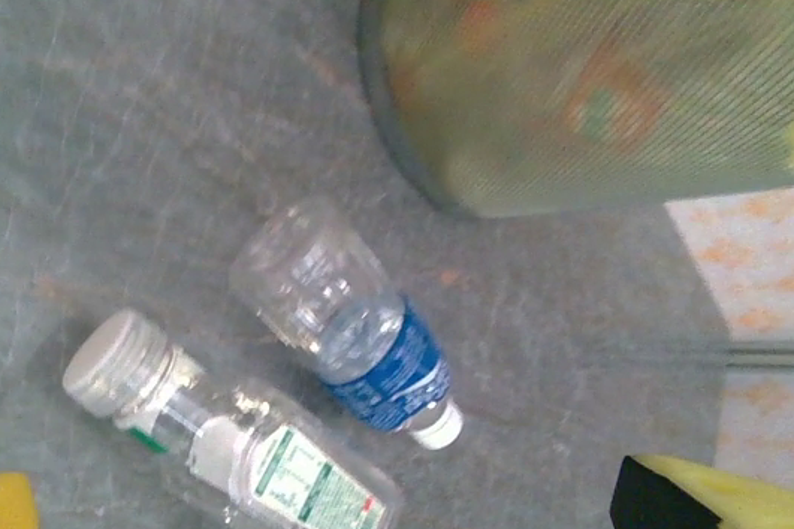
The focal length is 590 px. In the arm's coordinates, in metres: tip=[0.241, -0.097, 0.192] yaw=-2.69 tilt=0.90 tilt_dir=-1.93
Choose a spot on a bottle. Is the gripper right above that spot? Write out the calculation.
Bottle: at (253, 461)
Spot straight below the gripper: (11, 405)
Error right in the image ≈ 0.076 m
Error up in the image ≈ -0.024 m
Image right, in the arm's axes = (cos(yaw), sin(yaw)) = (cos(-2.69), sin(-2.69)) = (-0.900, -0.436)
Image up, in the arm's axes = (-sin(yaw), cos(yaw)) = (0.436, -0.900)
Move = error right * image right + error up * image up = 0.076 * (-0.900, -0.436) + (-0.024) * (0.436, -0.900) = (-0.079, -0.012) m
Target = tip + move = (0.241, -0.097) + (-0.079, -0.012) = (0.162, -0.109) m
Length of the move = sqrt((-0.079)^2 + (-0.012)^2) = 0.080 m
Lined up (within 0.02 m)? 0.080 >= 0.02, so no
